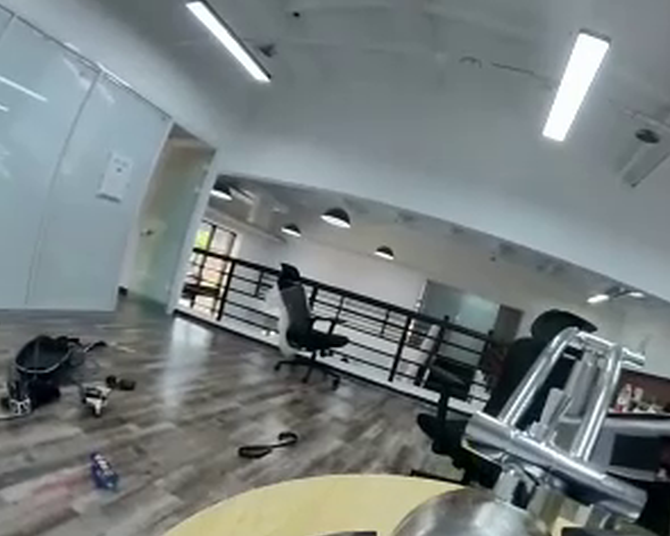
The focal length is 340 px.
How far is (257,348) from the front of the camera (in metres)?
4.329

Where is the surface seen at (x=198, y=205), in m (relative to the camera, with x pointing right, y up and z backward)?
(-1.907, 0.896, -5.147)

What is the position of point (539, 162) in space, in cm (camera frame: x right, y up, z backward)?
(225.5, 137.4, -359.9)

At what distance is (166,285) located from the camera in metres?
5.080

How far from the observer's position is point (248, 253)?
6238 mm

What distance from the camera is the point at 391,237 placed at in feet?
18.330

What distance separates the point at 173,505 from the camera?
1.170 metres

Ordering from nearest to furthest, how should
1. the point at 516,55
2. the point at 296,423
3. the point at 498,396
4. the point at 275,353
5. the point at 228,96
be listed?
1. the point at 498,396
2. the point at 296,423
3. the point at 516,55
4. the point at 275,353
5. the point at 228,96

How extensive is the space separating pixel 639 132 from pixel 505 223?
6.065ft

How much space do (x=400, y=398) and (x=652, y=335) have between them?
4.053 metres

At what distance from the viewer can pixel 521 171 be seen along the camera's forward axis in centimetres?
366.9

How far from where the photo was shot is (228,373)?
304.6 centimetres

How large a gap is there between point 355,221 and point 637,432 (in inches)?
228.30

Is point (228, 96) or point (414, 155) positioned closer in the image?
point (414, 155)

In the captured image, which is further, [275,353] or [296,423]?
[275,353]

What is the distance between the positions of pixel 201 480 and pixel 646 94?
4254 millimetres

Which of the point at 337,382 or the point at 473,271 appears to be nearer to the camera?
the point at 337,382

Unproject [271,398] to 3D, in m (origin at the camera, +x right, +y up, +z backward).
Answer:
(-0.542, -0.993, -2.687)

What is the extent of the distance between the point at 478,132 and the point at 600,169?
153.8 centimetres

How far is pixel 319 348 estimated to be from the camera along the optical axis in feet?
11.573

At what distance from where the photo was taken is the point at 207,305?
18.453ft

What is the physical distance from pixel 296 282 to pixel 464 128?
266.7 centimetres

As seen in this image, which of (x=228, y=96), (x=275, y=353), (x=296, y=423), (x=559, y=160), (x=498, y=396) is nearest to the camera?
(x=498, y=396)
